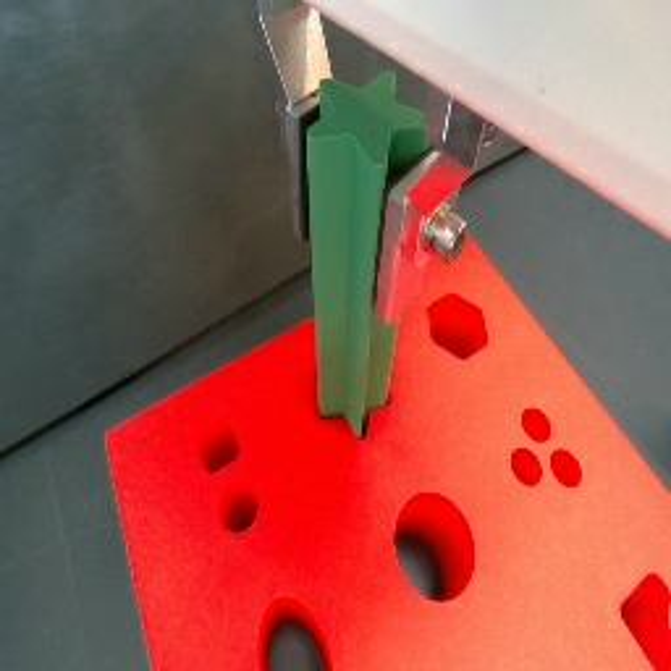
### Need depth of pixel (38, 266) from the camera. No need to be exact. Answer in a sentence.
The range from the camera to pixel (38, 266) is 0.24 meters.

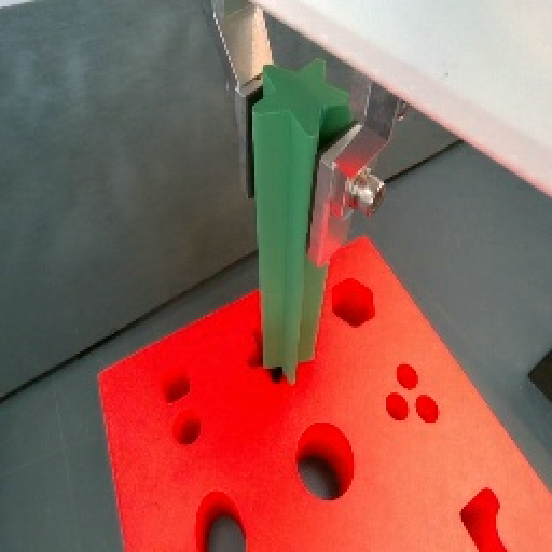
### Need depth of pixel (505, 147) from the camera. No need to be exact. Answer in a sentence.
The range from the camera to pixel (505, 147) is 0.07 meters.

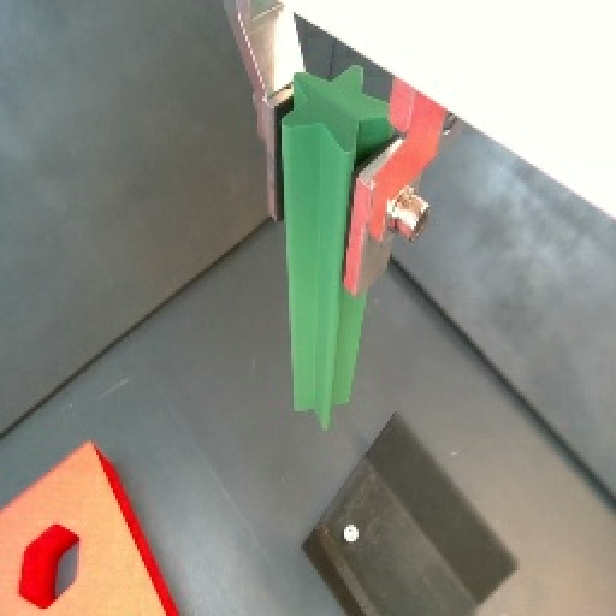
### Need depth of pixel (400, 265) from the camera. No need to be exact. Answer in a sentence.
The range from the camera to pixel (400, 265) is 0.41 meters.

